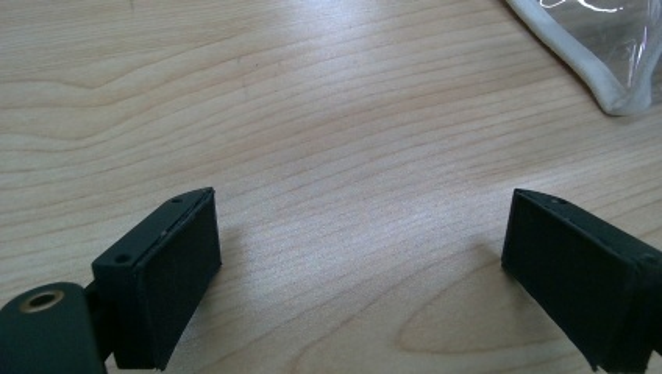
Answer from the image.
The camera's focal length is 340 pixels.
Next: point x=33, y=356 or point x=28, y=21, which is closer to the camera?
Answer:
Point x=33, y=356.
What distance is point x=177, y=189 from the camera at? A rough figure will do.
Answer:
11 cm.
what's the real distance point x=416, y=45 to point x=177, y=189
A rough figure will do.
Answer:
11 cm.
What's the depth to point x=416, y=45? A rough figure will do.
Answer:
14 cm.
Can you see whether point x=253, y=78 or point x=308, y=187 is farther from the camera?
Answer:
Point x=253, y=78.
How much distance lies between point x=33, y=356 and point x=28, y=21, point to point? A rough figure will do.
Answer:
17 cm.
Less than 5 cm from the camera: is that where point x=648, y=178 is?
Answer:
No.
What distance is there between point x=648, y=178 and point x=253, y=78? A rough figure will do.
Answer:
15 cm.
